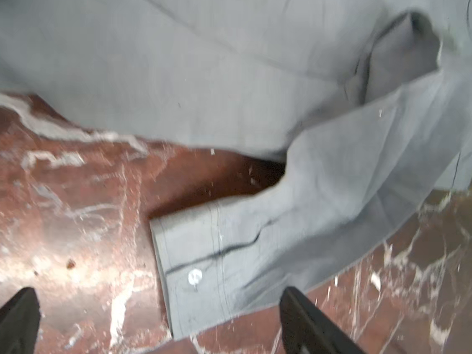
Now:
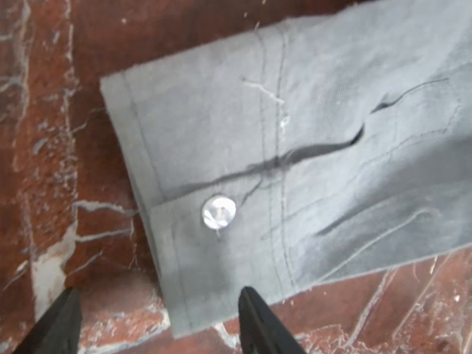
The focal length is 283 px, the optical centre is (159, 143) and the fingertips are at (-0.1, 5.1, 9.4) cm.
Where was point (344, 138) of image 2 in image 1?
[249, 240]
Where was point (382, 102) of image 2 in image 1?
[268, 221]
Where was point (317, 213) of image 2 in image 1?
[240, 277]
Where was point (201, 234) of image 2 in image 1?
[187, 287]
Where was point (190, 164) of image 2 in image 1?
[182, 255]
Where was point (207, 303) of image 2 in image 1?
[189, 322]
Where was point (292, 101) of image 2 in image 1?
[224, 228]
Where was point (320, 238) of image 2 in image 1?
[243, 290]
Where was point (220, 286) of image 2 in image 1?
[195, 313]
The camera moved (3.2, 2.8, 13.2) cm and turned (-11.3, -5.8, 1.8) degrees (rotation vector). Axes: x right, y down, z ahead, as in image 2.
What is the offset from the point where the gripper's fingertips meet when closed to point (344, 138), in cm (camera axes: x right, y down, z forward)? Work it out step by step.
Same point in image 1: (249, 240)
Lens distortion: small
Corrected for the turn = (249, 240) rotated by (11.3, 5.8, -1.8) degrees = (279, 180)
Parallax in x = 279 − 344 = -65 px
Pixels from centre = 279 − 159 = 120 px
Depth = (focal length × move right − pixels from centre × move ahead) ÷ parallax = (283 × 3.2 − 120 × 13.2) ÷ (-65) = (905.6 − 1584) ÷ (-65) = -678.4 ÷ (-65) = 10.4 cm
Right of the camera = (x − centre x) × depth ÷ focal length = (344 − 159) × 10.4 ÷ 283 = 6.8 cm
Down from the camera = (y − centre y) × depth ÷ focal length = (138 − 143) × 10.4 ÷ 283 = -0.2 cm
Offset = (right, down, depth) − fingertips = (6.8, -0.2, 10.4) − (-0.1, 5.1, 9.4) = (6.9, -5.3, 1.0) cm
Would the fingertips close on that exact spot? no
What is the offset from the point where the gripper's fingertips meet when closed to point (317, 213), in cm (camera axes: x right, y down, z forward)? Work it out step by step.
Same point in image 1: (240, 277)
Lens distortion: small
Corrected for the turn = (240, 277) rotated by (11.3, 5.8, -1.8) degrees = (268, 214)
Parallax in x = 268 − 317 = -49 px
Pixels from centre = 268 − 159 = 109 px
Depth = (focal length × move right − pixels from centre × move ahead) ÷ parallax = (283 × 3.2 − 109 × 13.2) ÷ (-49) = (905.6 − 1438.8) ÷ (-49) = -533.2 ÷ (-49) = 10.9 cm
Right of the camera ≈ 6.1 cm
Down from the camera ≈ 2.5 cm
Offset = (right, down, depth) − fingertips = (6.1, 2.5, 10.9) − (-0.1, 5.1, 9.4) = (6.2, -2.6, 1.5) cm
Would the fingertips close on that exact spot? no
